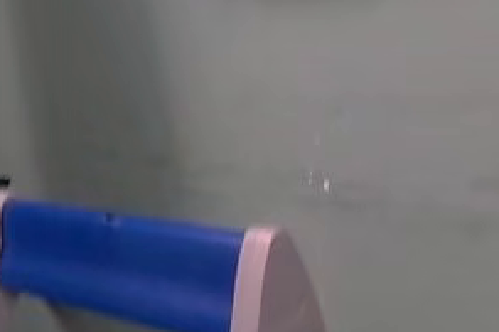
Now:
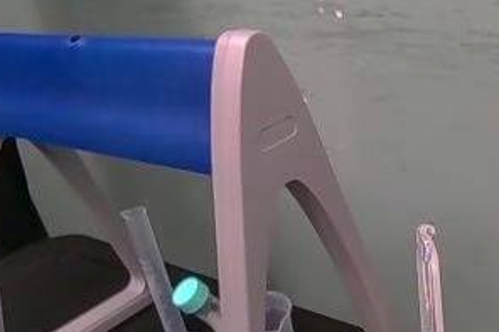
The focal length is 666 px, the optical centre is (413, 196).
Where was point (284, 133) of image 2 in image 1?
[293, 315]
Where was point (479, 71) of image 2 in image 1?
[453, 244]
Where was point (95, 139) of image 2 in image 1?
[117, 307]
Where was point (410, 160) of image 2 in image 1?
[384, 321]
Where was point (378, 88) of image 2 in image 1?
[358, 253]
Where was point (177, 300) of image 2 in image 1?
out of view
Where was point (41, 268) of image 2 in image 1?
out of view
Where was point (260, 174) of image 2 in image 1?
out of view
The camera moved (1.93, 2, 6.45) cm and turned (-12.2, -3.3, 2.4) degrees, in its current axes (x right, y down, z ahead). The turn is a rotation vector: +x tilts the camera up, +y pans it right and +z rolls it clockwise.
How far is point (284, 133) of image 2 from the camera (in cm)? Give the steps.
Same point in image 1: (293, 315)
Lens distortion: small
With the camera's turn undone = (293, 315) rotated by (12.2, 3.3, -2.4) degrees = (336, 176)
Disparity in x = 336 - 284 = 52 px
Pixels from centre = 336 - 413 = -77 px
Depth = (focal length * move right - pixels from centre * move ahead) / disparity = (666 * 1.93 - (-77) * 6.45) / 52 = (1285.38 - (-496.65)) / 52 = 1782.03 / 52 = 34.3 cm
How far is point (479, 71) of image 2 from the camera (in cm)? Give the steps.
Same point in image 1: (453, 244)
Lens distortion: small
With the camera's turn undone = (453, 244) rotated by (12.2, 3.3, -2.4) degrees = (491, 99)
Disparity in y = 99 - 71 = 28 px
Pixels from centre = 99 - 196 = -97 px
Depth = (focal length * move down - pixels from centre * move ahead) / disparity = (666 * 2 - (-97) * 6.45) / 28 = (1332 - (-625.65)) / 28 = 1957.65 / 28 = 69.9 cm
